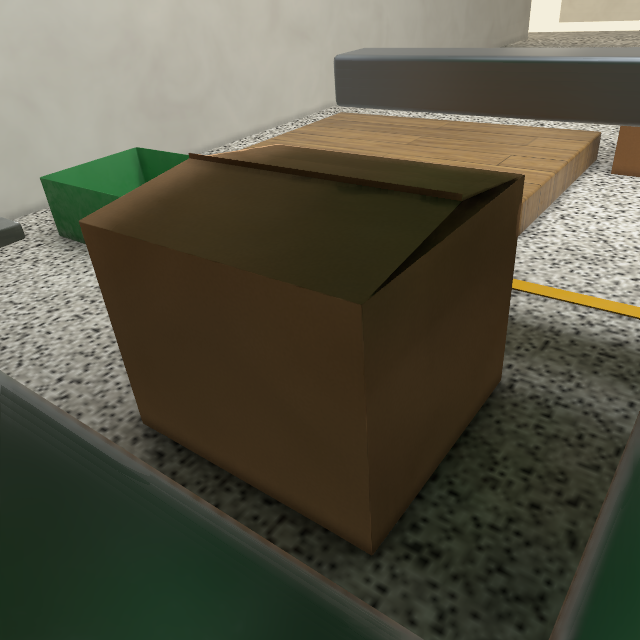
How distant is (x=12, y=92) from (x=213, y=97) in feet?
3.380

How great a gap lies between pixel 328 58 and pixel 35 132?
1991 millimetres

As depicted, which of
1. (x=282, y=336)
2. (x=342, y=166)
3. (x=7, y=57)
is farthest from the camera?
(x=7, y=57)

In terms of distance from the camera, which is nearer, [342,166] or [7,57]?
[342,166]

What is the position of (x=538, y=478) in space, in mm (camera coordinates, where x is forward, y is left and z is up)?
(940, -366, -265)

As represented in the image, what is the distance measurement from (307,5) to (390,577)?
332.4 cm

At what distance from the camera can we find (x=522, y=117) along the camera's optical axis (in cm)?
114.7

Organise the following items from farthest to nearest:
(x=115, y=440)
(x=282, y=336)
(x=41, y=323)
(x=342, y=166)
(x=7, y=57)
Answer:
1. (x=7, y=57)
2. (x=41, y=323)
3. (x=115, y=440)
4. (x=342, y=166)
5. (x=282, y=336)

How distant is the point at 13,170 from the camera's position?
2.217 metres

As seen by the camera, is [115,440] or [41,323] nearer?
[115,440]

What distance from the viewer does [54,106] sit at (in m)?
2.279

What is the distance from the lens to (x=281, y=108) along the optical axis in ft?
10.947

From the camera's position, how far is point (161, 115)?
2.691 metres

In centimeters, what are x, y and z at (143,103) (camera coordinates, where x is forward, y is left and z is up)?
(259.7, 81.6, 100.1)

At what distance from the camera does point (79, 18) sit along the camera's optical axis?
2.266 metres

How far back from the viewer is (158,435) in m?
1.102

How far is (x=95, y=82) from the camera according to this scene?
94.05 inches

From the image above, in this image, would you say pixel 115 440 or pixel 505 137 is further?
pixel 505 137

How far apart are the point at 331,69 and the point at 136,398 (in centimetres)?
310.2

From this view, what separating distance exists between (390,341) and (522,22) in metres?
6.412

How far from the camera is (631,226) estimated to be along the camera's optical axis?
176.2cm

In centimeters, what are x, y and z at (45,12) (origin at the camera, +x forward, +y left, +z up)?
(215.9, 105.5, 118.2)

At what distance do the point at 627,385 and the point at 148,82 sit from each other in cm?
237.3
